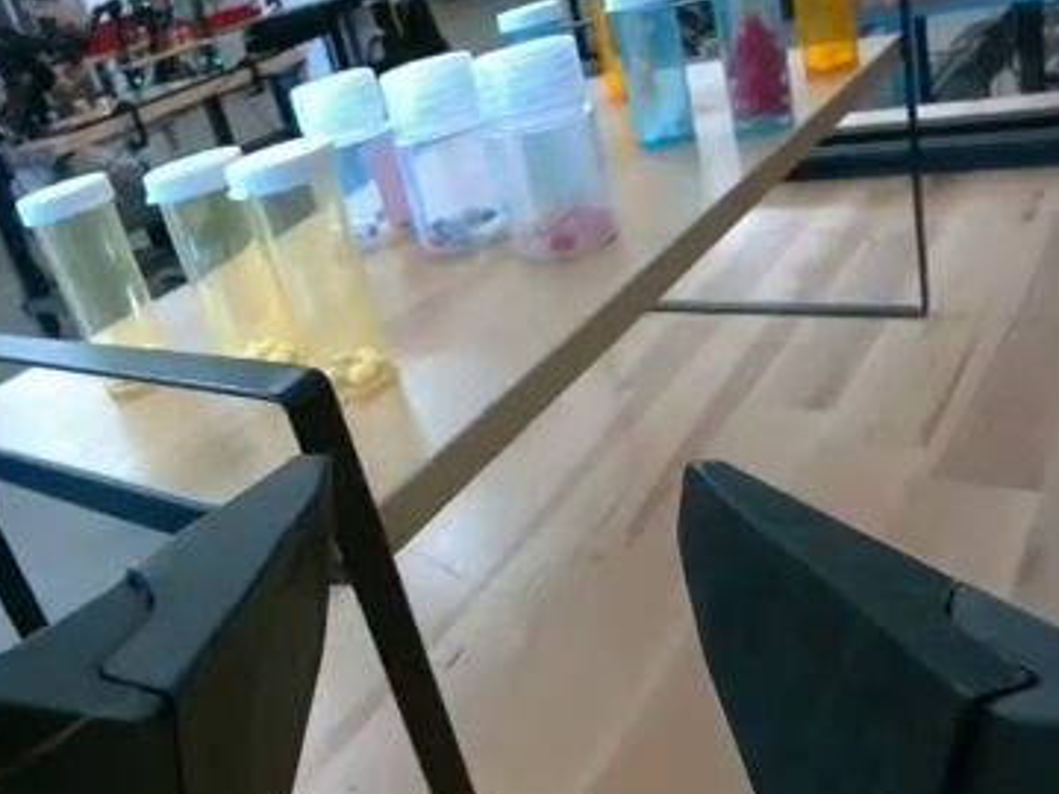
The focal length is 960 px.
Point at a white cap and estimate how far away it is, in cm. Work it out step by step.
Pixel: (83, 195)
Edges: (19, 216), (111, 185)
Span in pixels = √((111 − 19)² + (216 − 185)²) = 97 px
True span ≈ 2.7 cm
Distance = focal length × true span ÷ span in pixels = 960 × 2.7 ÷ 97 = 26.7 cm
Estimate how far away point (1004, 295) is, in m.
0.495
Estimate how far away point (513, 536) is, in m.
0.418
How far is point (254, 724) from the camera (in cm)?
7.2
